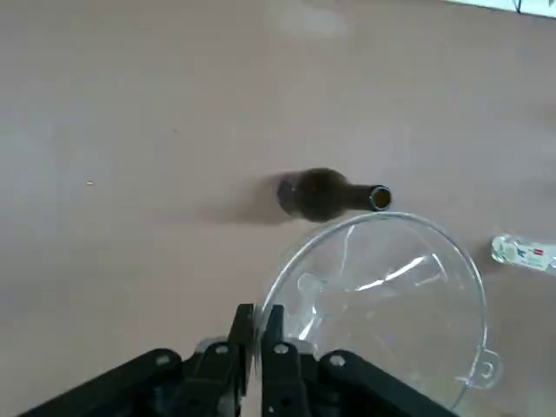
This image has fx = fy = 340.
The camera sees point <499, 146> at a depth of 73.4 centimeters.
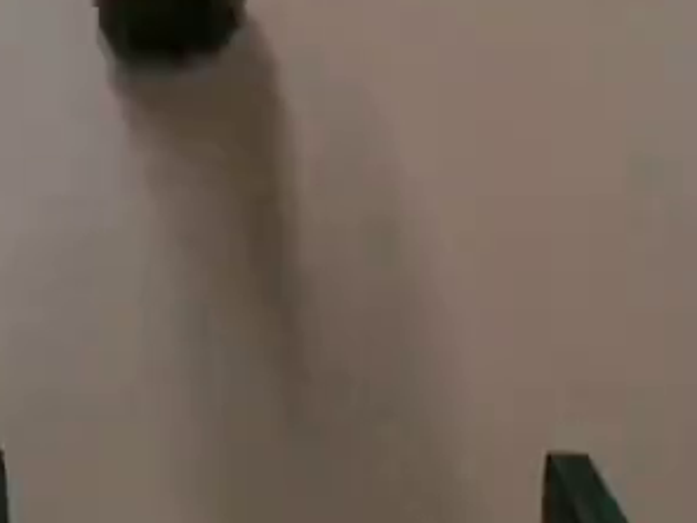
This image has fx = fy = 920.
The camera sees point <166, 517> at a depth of 44.3 centimeters.
